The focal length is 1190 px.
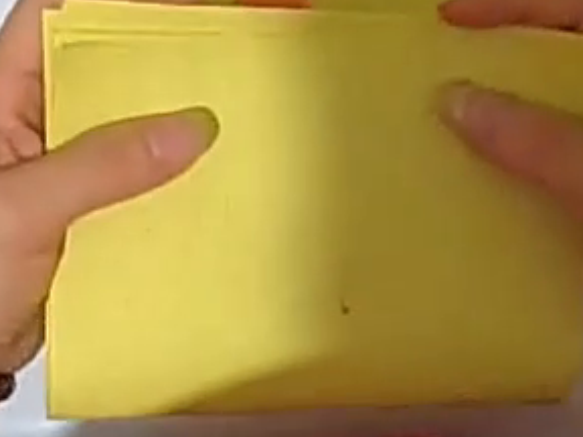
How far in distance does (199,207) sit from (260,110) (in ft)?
0.103

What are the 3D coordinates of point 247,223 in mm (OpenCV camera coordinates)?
(-12, 1, 331)

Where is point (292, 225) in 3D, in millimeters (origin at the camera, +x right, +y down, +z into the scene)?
(0, 2, 333)

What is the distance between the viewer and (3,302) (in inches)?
12.48

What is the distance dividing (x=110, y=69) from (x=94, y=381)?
0.285 feet

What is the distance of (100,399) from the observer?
13.08 inches

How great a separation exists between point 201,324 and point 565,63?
0.124 metres

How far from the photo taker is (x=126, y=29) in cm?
31.5

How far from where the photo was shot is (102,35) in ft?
1.030

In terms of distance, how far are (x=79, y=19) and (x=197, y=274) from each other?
0.250ft

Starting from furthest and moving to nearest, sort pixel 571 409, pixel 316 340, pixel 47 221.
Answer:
pixel 571 409 > pixel 316 340 > pixel 47 221

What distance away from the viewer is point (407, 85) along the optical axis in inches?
12.99

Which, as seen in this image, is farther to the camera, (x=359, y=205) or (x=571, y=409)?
(x=571, y=409)

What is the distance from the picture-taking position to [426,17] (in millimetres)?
327

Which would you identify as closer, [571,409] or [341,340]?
[341,340]

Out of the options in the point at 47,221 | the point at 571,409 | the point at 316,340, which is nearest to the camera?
the point at 47,221

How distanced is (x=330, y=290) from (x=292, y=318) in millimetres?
14

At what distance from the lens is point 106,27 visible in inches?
12.36

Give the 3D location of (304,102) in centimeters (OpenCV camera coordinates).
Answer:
(0.4, -3.2, 32.7)

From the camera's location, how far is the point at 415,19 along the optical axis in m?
0.326

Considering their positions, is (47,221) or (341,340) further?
(341,340)

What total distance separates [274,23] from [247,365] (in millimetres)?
96

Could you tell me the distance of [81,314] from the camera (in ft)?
1.074
